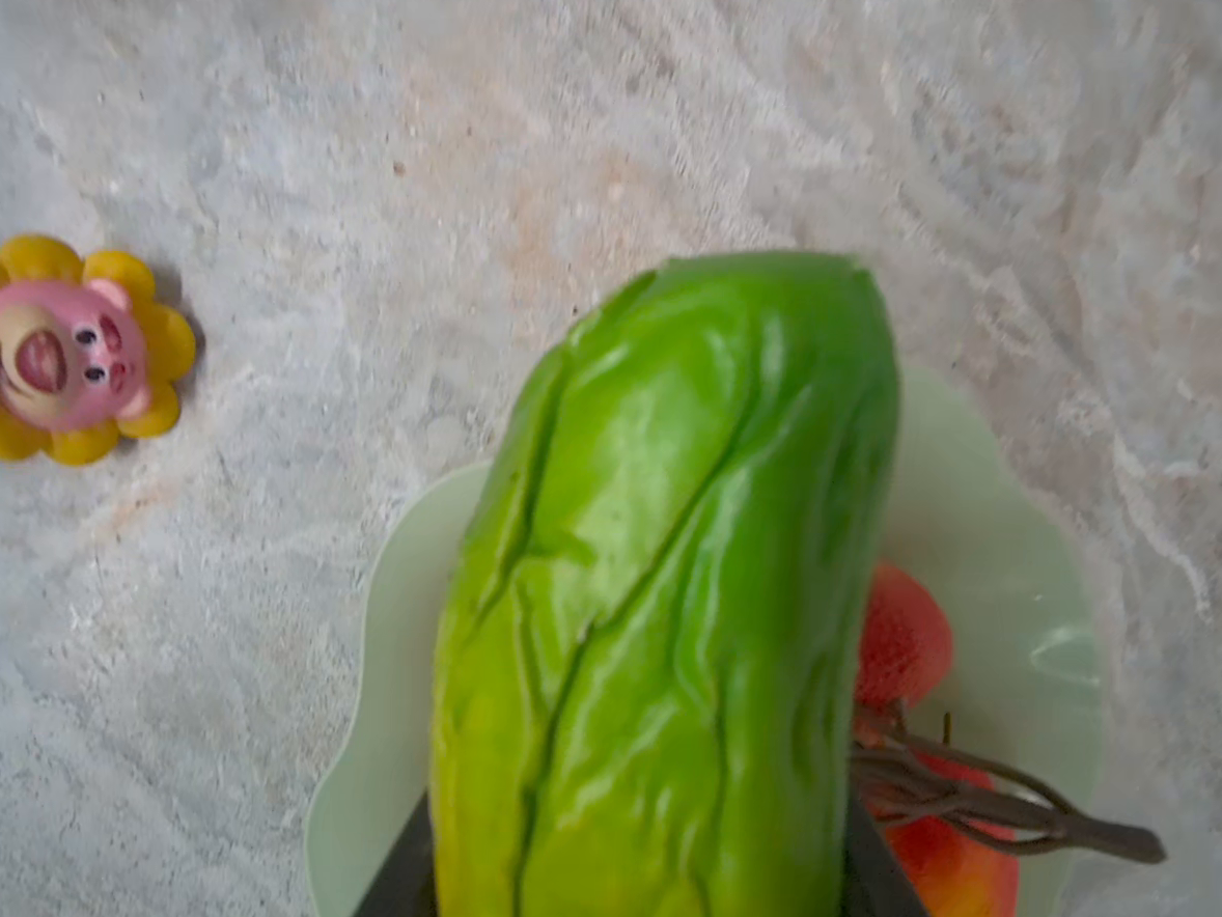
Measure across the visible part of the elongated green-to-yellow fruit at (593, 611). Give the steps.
Physical size ≈ 3.9 cm
Edge pixels: (450, 595), (857, 643)
Apparent size = √((857 - 450)² + (643 - 595)²) = 410 px
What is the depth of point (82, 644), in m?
0.211
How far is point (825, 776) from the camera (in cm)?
6.4
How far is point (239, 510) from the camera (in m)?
0.220
